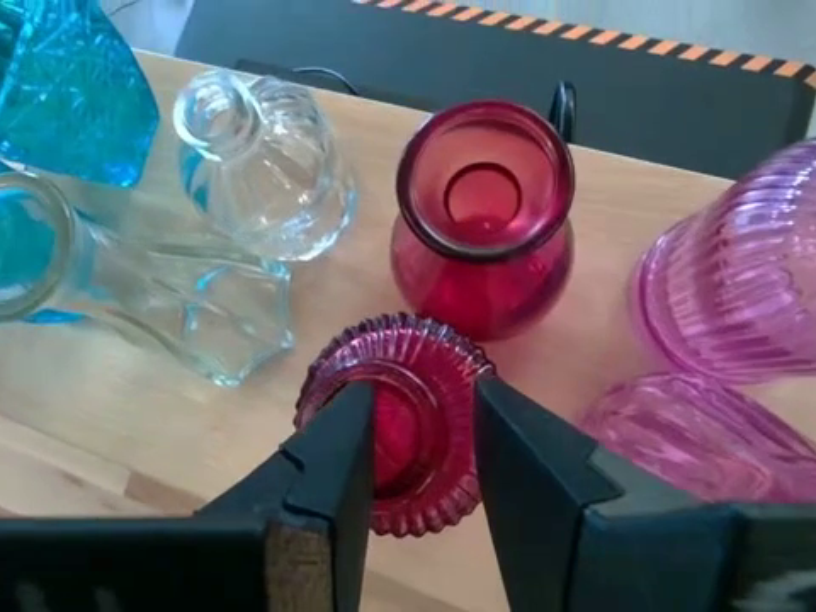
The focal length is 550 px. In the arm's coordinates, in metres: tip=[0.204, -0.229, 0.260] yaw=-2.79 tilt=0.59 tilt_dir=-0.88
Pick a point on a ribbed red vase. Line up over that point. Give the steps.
Ribbed red vase: at (395, 422)
Where the gripper would land: (424, 399)
Gap right in the picture ≈ -0.006 m
Gap up in the picture ≈ -0.005 m
Picture right, in the arm's axes = (cos(yaw), sin(yaw)) = (cos(-2.79), sin(-2.79)) = (-0.939, -0.344)
Picture up, in the arm's axes = (-sin(yaw), cos(yaw)) = (0.344, -0.939)
Move = gap right · picture right + gap up · picture up = -0.006 · (-0.939, -0.344) + (-0.005) · (0.344, -0.939) = (0.004, 0.007) m
Goal = tip + move = (0.204, -0.229) + (0.004, 0.007) = (0.208, -0.222) m
Length of the move = √(0.004² + 0.007²) = 0.008 m
Lined up to begin with (within 0.02 m)? 0.008 < 0.02, so yes
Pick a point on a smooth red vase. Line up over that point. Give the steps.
Smooth red vase: at (480, 221)
Where the gripper would land: (424, 399)
Gap right in the picture ≈ 0.011 m
Gap up in the picture ≈ 0.046 m
Picture right, in the arm's axes = (cos(yaw), sin(yaw)) = (cos(-2.79), sin(-2.79)) = (-0.939, -0.344)
Picture up, in the arm's axes = (-sin(yaw), cos(yaw)) = (0.344, -0.939)
Move = gap right · picture right + gap up · picture up = 0.011 · (-0.939, -0.344) + 0.046 · (0.344, -0.939) = (0.005, -0.047) m
Goal = tip + move = (0.204, -0.229) + (0.005, -0.047) = (0.209, -0.276) m
Length of the move = √(0.005² + (-0.047)²) = 0.047 m
Lined up to begin with (within 0.02 m)? 0.047 ≥ 0.02, so no
